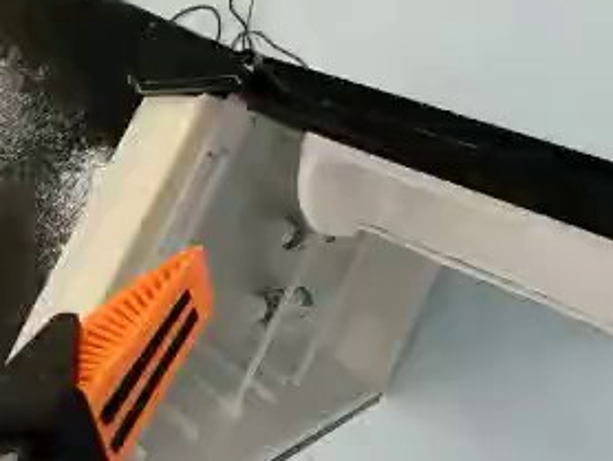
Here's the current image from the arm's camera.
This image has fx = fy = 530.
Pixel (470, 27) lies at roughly 109.5 cm from the camera.
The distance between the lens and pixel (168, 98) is 38.4 cm.
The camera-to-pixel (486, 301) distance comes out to 104.2 cm.
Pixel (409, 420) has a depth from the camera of 110.5 cm.
